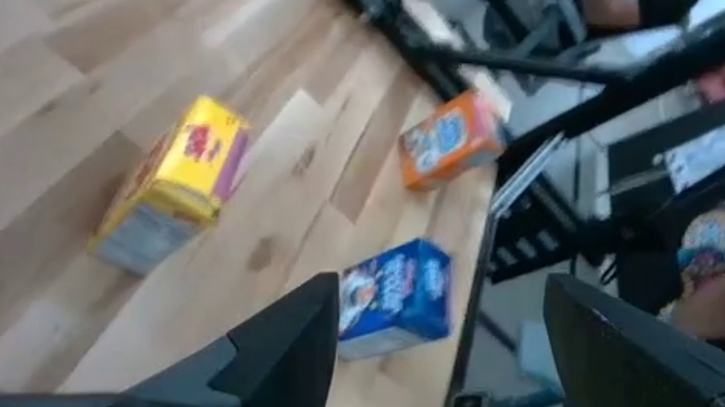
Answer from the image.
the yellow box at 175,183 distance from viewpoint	11.2 in.
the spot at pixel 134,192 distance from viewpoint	12.6 in.
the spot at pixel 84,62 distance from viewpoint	16.4 in.
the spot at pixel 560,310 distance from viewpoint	3.7 in.
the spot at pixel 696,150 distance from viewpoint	118.7 in.
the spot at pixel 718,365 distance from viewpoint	2.4 in.
